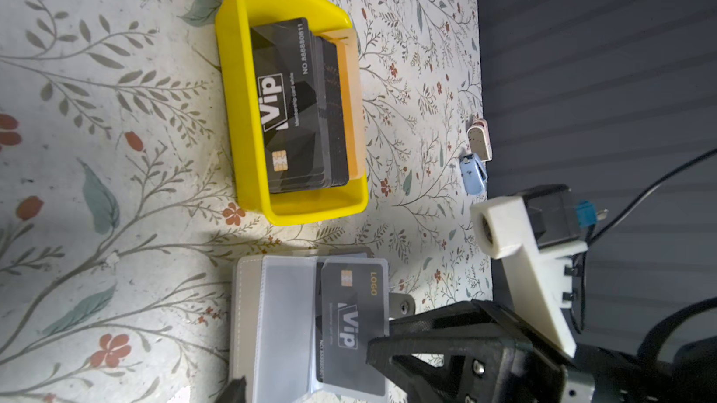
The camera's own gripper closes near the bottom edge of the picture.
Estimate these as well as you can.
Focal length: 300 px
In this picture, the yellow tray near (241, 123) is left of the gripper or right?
left
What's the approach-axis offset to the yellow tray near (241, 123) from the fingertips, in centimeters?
10.7
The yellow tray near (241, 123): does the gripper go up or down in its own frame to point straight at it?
up
